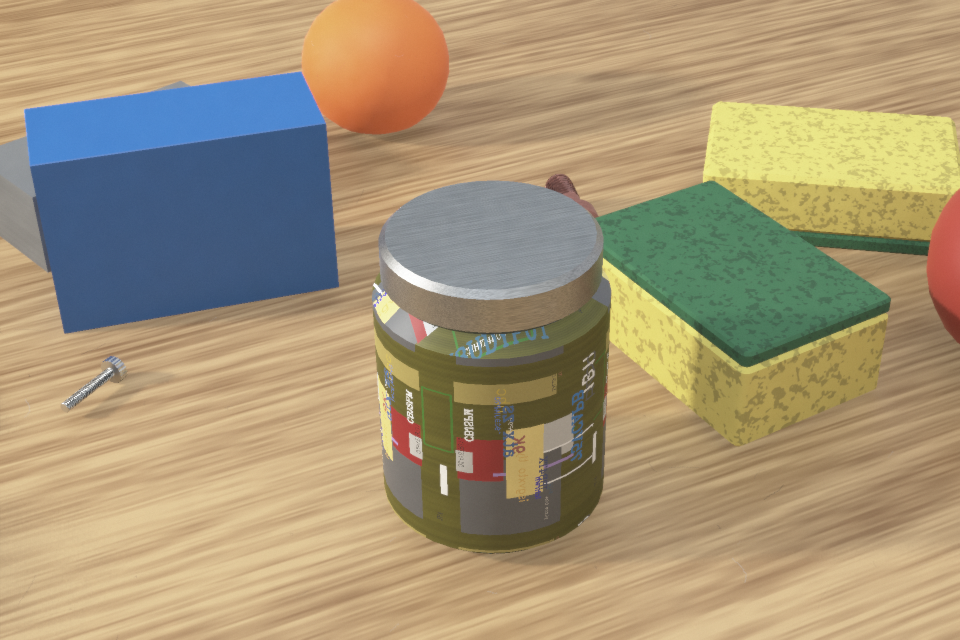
open gripper how much for the block near [183, 199]? Answer in cm. Leave out the unit.
10.7
